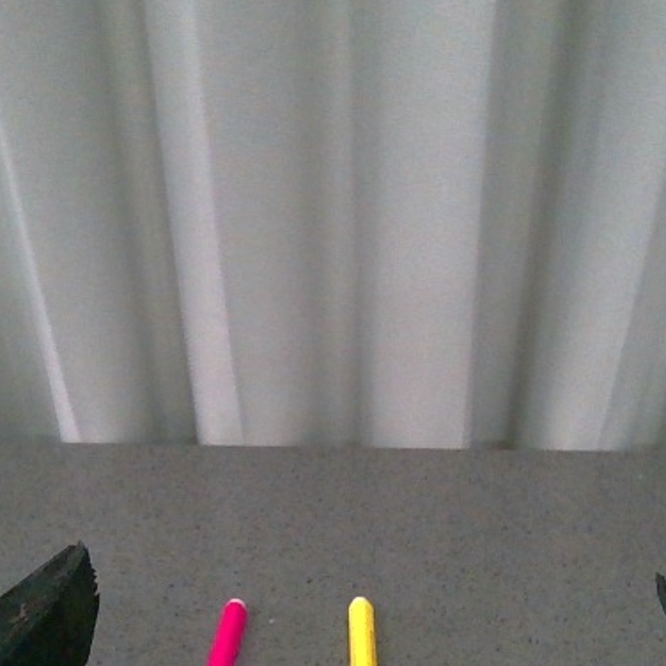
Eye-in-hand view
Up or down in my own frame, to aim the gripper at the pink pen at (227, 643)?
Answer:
Down.
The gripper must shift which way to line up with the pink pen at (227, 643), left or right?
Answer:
Left.
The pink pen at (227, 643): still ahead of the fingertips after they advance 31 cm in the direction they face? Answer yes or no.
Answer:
No.
